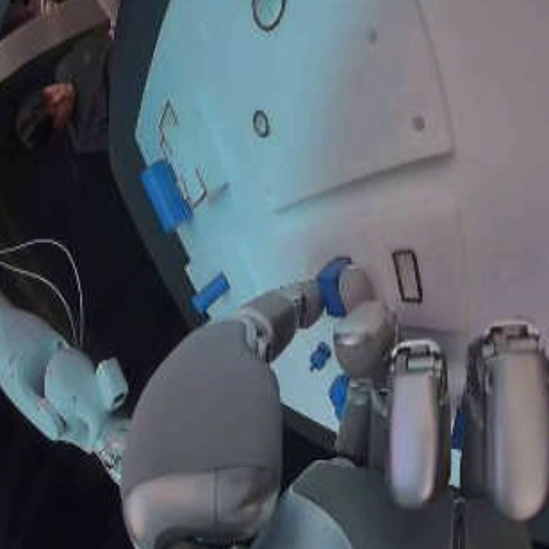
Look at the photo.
**Question:** Which is closer to where the photo was taken from, the spot at [457, 179] or the spot at [353, 284]?
**Answer:** The spot at [457, 179].

**Question:** How far does the spot at [517, 159] lie from the point of view of this shot (inches)? No need to be exact.
**Answer:** 2 inches.

**Question:** From the viewpoint of this shot, is the board located at [448, 111] under 6 inches away? Write 1 for yes and 0 for no.
**Answer:** 1

**Question:** Taking depth into account, what's the distance between the board located at [448, 111] and the spot at [353, 284] (inches)? No need to be exact.
**Answer:** 3 inches.

**Question:** Are the camera and the spot at [508, 218] more than 5 inches apart? Write 1 for yes and 0 for no.
**Answer:** 0

